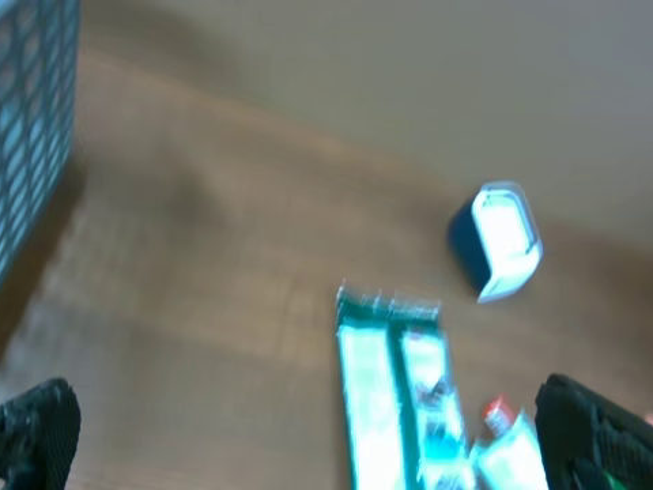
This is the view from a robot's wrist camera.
[request] Edge to edge, how wide is the white-rimmed scanner? Tell me briefly.
[reply] It measures about 10.9 cm.
[request] How far from the camera would you say the white-rimmed scanner is? Tell me briefly.
[reply] 55.3 cm from the camera.
[request] At what distance from the camera does the green packet appear? Tell me briefly.
[reply] Close to 43.2 cm.
